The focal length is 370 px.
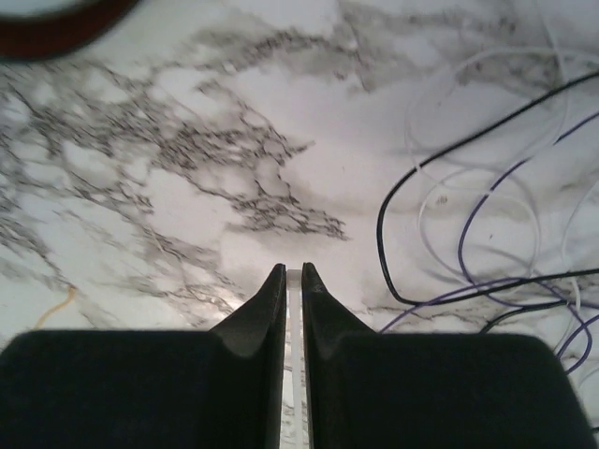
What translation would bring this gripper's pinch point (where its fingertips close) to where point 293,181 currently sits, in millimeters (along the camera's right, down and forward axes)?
(1, -44, 61)

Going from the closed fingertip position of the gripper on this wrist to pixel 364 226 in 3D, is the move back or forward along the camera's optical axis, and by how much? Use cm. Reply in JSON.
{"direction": "forward", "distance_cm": 6.1}

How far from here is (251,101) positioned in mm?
201

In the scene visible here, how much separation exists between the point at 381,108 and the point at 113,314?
0.224 metres

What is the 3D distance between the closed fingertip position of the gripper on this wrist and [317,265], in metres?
0.074

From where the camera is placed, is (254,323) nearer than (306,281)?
Yes

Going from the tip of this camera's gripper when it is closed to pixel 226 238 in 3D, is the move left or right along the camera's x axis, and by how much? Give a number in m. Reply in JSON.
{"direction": "left", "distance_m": 0.041}

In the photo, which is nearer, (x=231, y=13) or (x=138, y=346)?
(x=138, y=346)

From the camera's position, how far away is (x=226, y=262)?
231 millimetres

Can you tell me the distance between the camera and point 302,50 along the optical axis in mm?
189

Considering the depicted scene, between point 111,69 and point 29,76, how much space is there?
0.181ft

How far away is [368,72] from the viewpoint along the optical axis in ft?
0.613

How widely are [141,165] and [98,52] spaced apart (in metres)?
0.066

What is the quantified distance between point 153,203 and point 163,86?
70 mm

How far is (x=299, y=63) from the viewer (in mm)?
191

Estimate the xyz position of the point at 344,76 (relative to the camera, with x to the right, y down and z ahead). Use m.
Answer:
(0.022, -0.078, 0.189)

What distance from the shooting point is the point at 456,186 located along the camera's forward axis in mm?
196

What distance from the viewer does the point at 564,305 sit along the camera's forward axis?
0.204m

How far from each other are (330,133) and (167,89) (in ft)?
0.315

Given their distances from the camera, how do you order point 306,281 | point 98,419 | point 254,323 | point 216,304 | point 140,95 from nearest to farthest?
point 98,419 < point 254,323 < point 306,281 < point 140,95 < point 216,304

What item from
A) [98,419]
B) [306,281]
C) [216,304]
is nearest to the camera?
[98,419]

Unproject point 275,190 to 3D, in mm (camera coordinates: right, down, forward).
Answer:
(-15, -21, 213)

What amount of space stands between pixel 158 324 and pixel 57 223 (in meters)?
0.096

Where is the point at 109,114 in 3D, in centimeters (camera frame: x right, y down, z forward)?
(-11.4, -6.6, 21.6)

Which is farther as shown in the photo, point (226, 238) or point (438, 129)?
point (226, 238)

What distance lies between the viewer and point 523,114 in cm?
18.1

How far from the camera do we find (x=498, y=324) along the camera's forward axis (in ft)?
0.699
